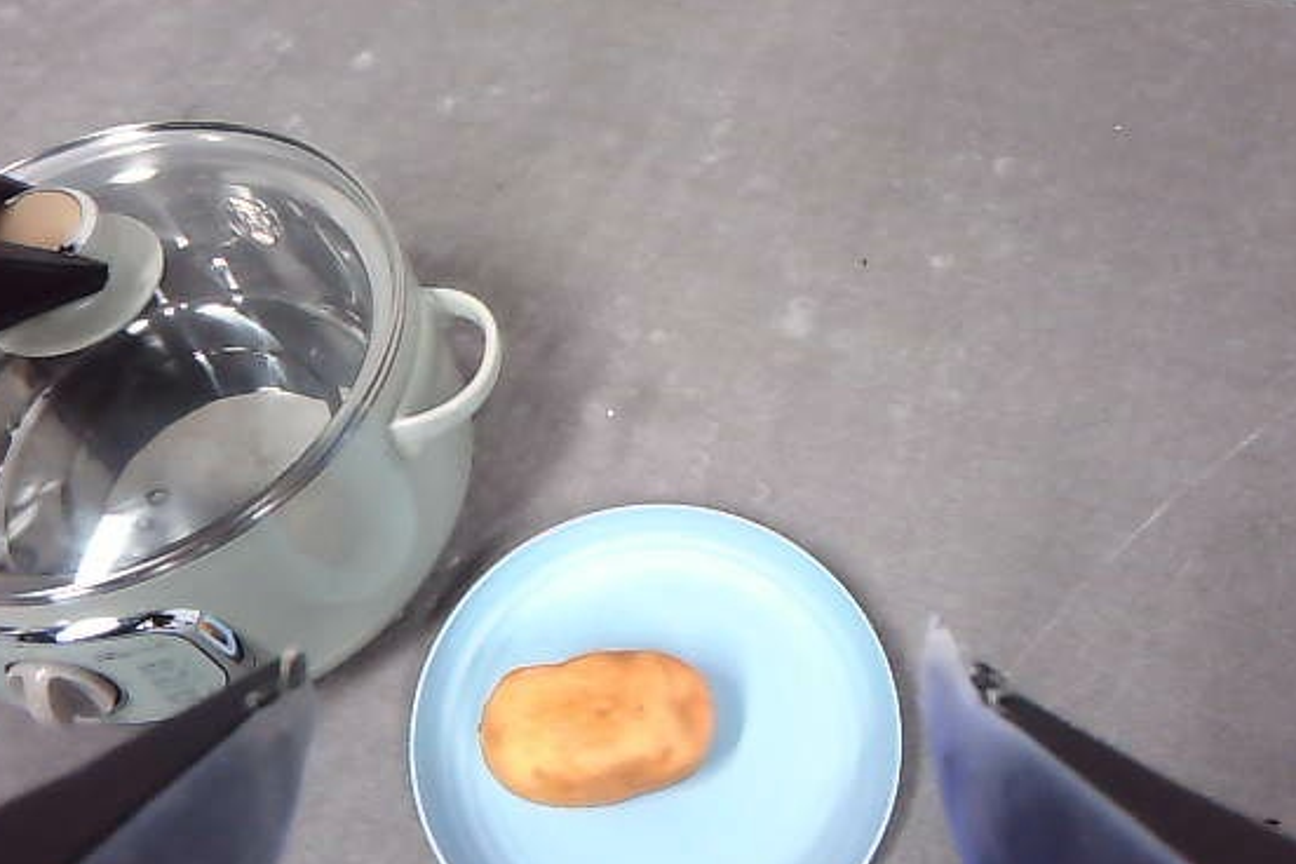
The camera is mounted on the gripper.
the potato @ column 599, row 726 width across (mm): 58
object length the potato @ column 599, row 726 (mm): 92
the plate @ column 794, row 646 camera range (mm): 462
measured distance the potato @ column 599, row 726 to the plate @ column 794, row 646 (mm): 107
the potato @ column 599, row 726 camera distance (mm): 399
